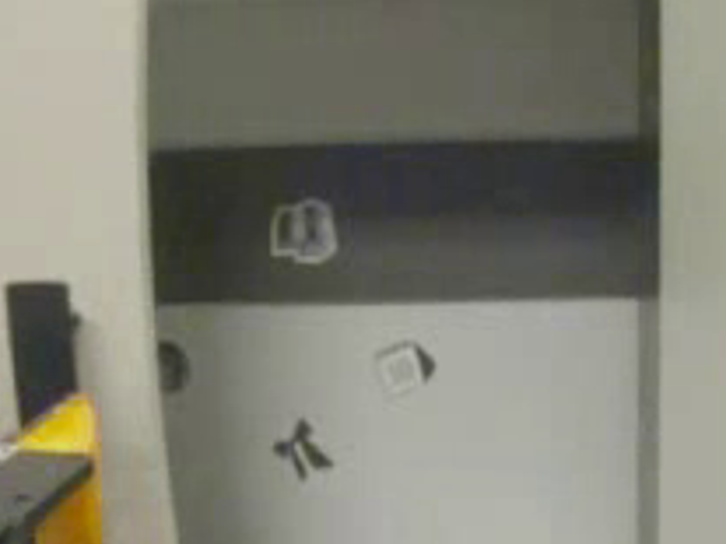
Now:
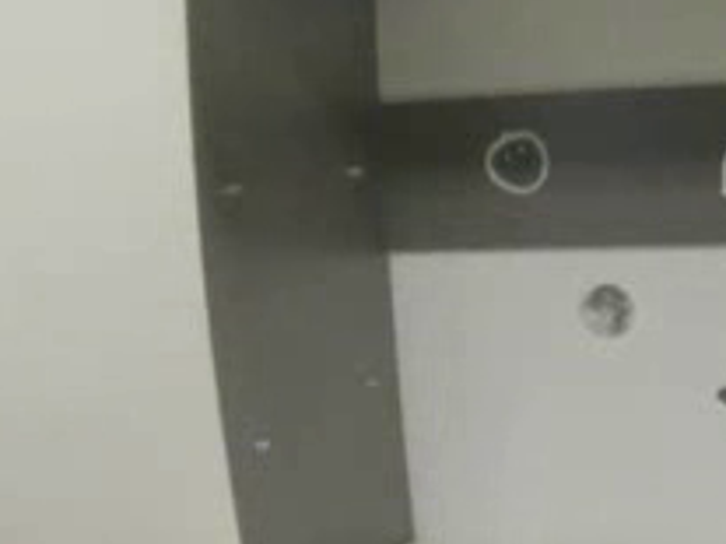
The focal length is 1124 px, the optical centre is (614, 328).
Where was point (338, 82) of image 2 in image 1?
out of view
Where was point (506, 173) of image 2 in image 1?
hidden
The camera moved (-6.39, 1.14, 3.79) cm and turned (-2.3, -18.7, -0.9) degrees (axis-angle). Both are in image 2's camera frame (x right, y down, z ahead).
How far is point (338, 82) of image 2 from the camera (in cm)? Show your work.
In image 1: out of view, so can't triangulate
Depth by eye ≈ 79.8 cm
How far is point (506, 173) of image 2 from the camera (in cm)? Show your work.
In image 1: hidden, so can't triangulate
Depth by eye ≈ 88.2 cm
